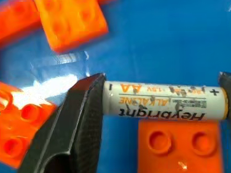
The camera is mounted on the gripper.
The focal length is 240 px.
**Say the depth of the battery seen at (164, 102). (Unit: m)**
0.093 metres

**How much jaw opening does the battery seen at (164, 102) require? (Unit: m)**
0.013 metres

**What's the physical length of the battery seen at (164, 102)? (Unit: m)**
0.049 metres

